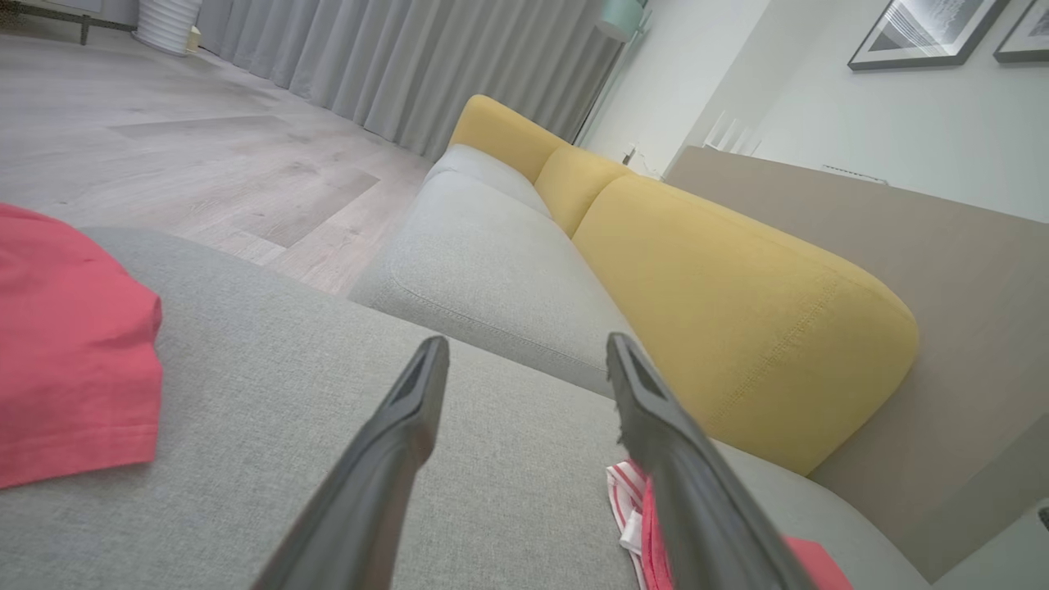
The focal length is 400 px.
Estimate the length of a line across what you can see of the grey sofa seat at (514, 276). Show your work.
Actual size ~ 50.3 cm
Endpoints: (397, 232), (624, 318)
Size in the image = sqrt((624 - 397)**2 + (318 - 232)**2) = 243 px
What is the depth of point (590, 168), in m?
1.795
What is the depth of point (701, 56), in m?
1.925
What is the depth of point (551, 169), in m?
2.438
